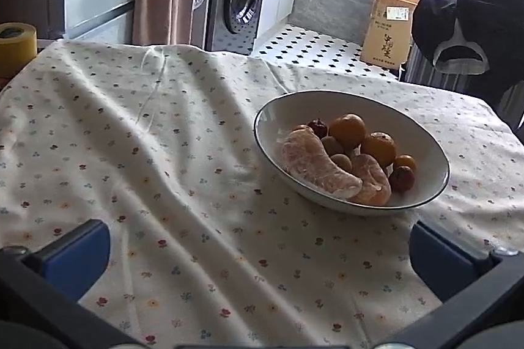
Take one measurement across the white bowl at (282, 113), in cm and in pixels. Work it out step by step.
True size ≈ 20.3 cm
Opposite edges: (253, 124), (446, 184)
Size in the image = sqrt((446 - 253)^2 + (184 - 124)^2) = 202 px
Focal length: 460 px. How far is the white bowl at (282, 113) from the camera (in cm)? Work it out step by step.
Depth = focal length * true size / size in the image = 460 * 20.3 / 202 = 46.2 cm
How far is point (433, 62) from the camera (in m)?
1.350
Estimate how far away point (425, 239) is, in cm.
12.6
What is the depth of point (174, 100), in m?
0.543
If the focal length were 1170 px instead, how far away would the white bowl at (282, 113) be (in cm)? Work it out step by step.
Depth = focal length * true size / size in the image = 1170 * 20.3 / 202 = 117.6 cm
